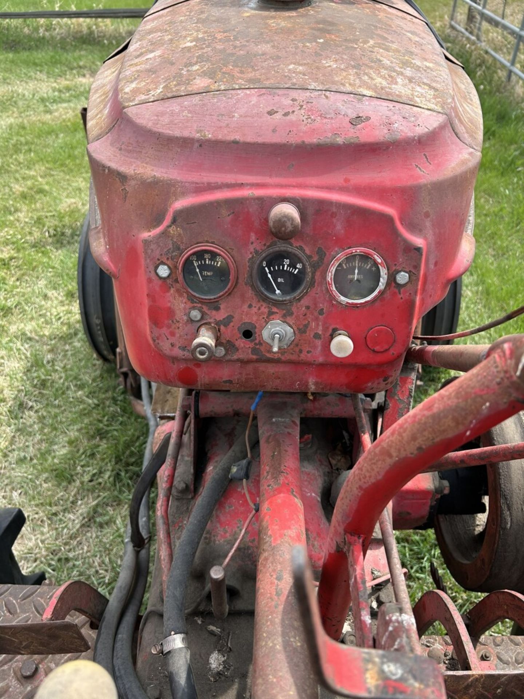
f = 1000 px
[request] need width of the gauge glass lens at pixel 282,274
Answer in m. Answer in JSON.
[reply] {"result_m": 0.051}
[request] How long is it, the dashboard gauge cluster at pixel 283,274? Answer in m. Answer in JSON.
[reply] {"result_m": 0.188}
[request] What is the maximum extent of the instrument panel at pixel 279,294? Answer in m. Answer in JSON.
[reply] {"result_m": 0.245}
